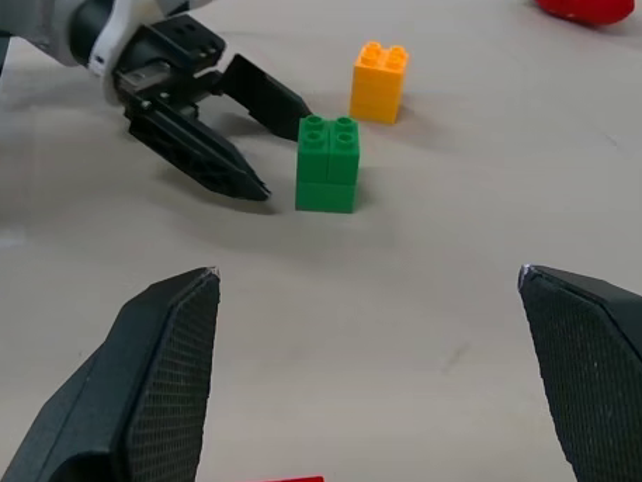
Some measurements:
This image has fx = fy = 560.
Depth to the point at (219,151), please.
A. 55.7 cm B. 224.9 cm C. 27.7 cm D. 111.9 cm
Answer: C. 27.7 cm
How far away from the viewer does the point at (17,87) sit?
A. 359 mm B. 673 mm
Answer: A. 359 mm
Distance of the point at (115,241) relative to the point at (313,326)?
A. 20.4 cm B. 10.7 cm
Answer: B. 10.7 cm
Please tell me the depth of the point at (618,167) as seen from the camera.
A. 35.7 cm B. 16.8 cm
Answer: A. 35.7 cm
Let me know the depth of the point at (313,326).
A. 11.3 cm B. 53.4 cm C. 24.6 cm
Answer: C. 24.6 cm
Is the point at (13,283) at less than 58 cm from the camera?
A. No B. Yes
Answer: B. Yes
